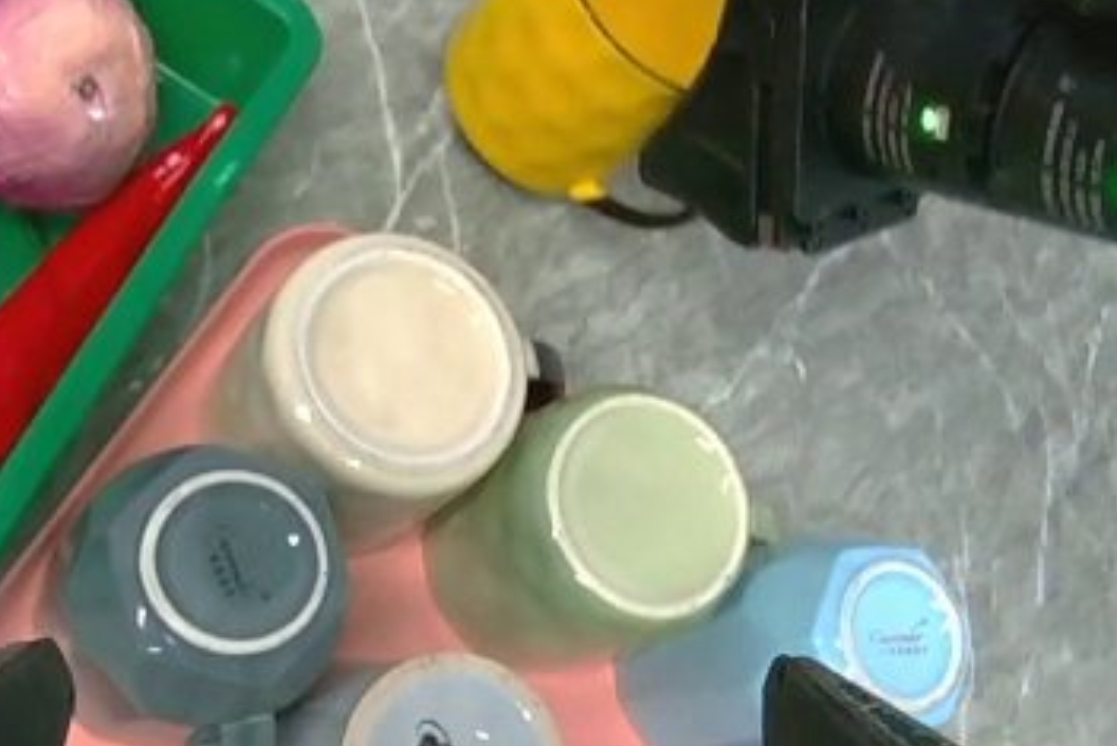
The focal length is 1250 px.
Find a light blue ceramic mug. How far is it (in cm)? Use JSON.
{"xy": [861, 607], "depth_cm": 38.3}
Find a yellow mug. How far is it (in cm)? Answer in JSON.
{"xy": [585, 42], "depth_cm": 41.6}
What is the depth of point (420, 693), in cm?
34.1
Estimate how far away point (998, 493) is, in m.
0.565
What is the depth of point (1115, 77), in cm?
28.7
